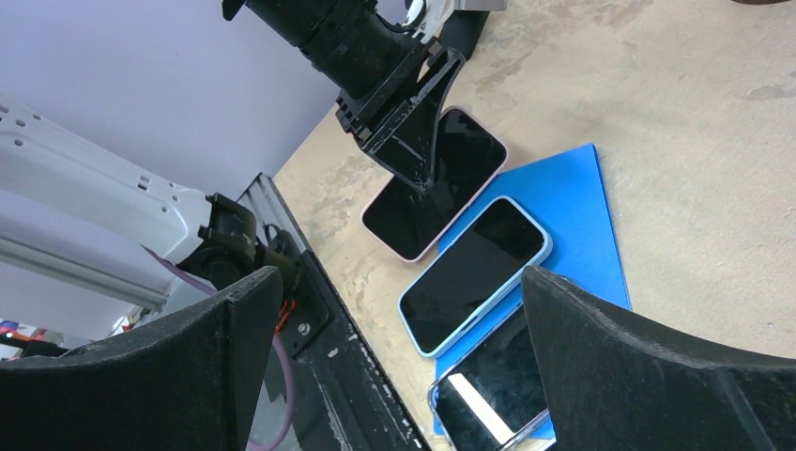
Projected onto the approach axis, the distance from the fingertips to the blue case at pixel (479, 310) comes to 77 millimeters.
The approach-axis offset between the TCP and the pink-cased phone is 235 millimeters.
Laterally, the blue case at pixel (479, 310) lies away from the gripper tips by 62 millimeters right.
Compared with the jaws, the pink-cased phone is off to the right.
